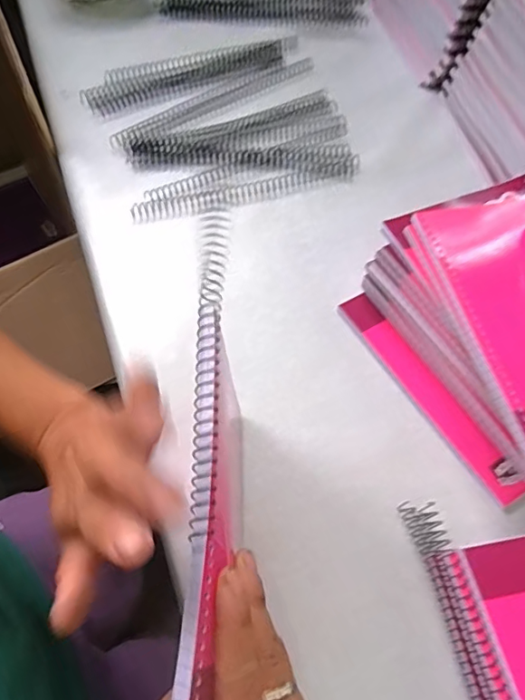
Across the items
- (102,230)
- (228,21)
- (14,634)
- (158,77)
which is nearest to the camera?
(14,634)

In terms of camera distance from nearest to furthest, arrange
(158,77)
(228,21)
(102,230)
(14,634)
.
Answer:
1. (14,634)
2. (102,230)
3. (158,77)
4. (228,21)

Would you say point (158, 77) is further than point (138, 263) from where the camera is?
Yes

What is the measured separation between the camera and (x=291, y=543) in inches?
14.21

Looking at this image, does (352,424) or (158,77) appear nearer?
(352,424)

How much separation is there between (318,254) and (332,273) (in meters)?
0.024

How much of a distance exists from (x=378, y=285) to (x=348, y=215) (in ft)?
0.335

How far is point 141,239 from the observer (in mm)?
471

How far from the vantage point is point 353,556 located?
1.198ft

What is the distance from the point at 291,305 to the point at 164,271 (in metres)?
0.119

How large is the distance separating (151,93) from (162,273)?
20.7 centimetres

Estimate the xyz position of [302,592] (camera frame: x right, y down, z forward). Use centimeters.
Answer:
(2.4, 16.5, 34.8)

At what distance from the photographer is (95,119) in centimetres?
52.1

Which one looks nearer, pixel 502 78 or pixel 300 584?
pixel 300 584

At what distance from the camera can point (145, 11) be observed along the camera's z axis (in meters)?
0.612

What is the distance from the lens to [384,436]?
1.359ft

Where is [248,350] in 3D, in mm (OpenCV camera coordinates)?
(-16, 2, 428)

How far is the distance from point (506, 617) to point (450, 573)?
0.121 feet

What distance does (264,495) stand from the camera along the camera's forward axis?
373 millimetres

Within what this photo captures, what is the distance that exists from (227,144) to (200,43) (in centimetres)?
15.0

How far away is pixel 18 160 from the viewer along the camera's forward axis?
0.824 metres

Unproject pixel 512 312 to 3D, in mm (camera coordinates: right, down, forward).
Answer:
(170, -23, 398)

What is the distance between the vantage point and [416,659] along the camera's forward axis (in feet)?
1.116
